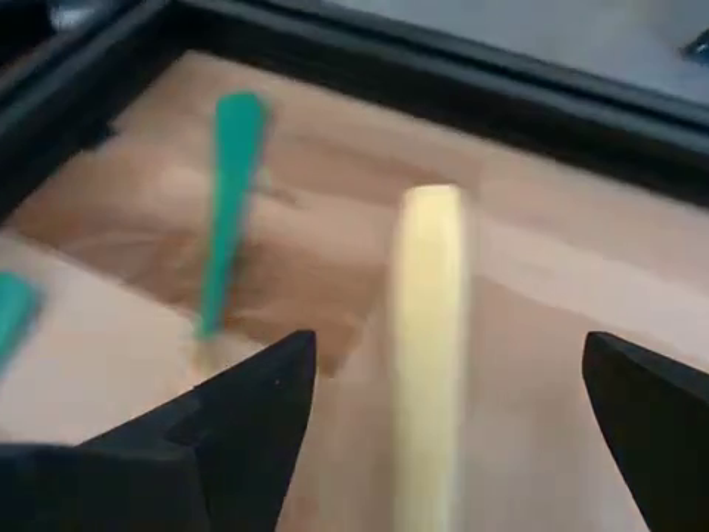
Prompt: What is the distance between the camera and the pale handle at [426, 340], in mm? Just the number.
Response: 122

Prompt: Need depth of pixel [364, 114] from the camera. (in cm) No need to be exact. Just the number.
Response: 17

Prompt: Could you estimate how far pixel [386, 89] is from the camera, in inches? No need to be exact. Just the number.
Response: 7

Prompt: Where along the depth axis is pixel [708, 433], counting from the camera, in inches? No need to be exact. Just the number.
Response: 2

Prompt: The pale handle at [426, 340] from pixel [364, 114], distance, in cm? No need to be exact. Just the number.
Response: 9

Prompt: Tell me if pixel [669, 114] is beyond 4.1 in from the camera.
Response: Yes.

